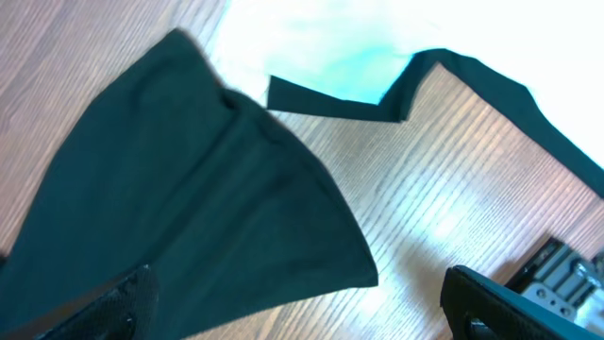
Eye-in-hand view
Sideways distance, fingertips to the black cloth located at x=185, y=190?
A) 12 cm left
B) 12 cm right
Answer: A) 12 cm left
Along the approach axis only, how far from the fingertips to the black cloth located at x=185, y=190?
A) 63 cm
B) 37 cm
C) 22 cm
Answer: C) 22 cm
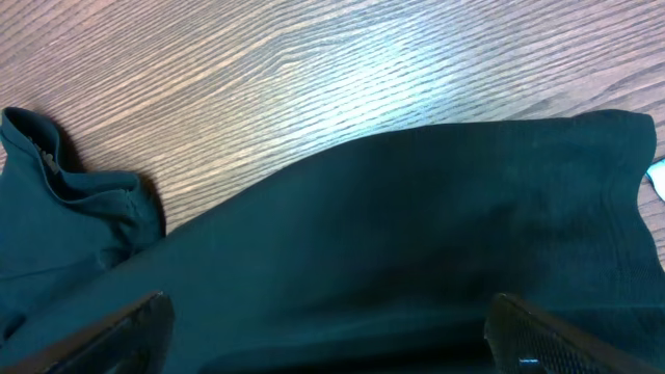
Along the approach axis only, how far from the fingertips to the cloth located at x=336, y=274?
A) 7 cm
B) 11 cm
C) 5 cm
Answer: B) 11 cm
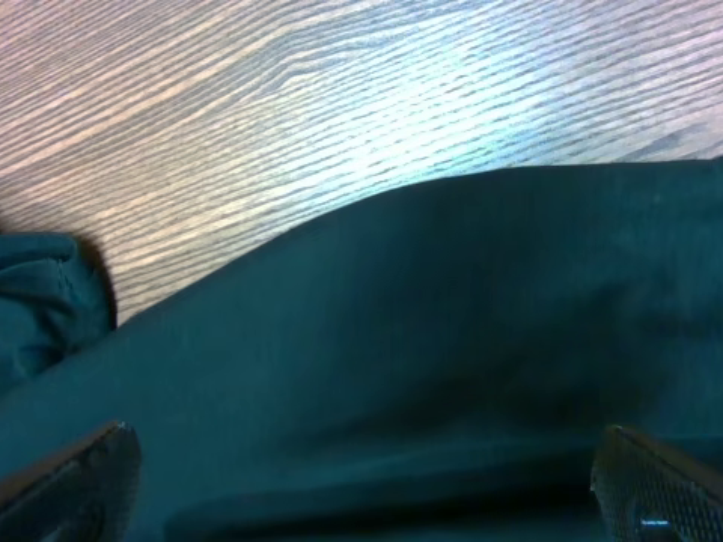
Along the approach axis only, how far from the fingertips to the cloth located at x=368, y=390?
A) 11 cm
B) 18 cm
Answer: A) 11 cm
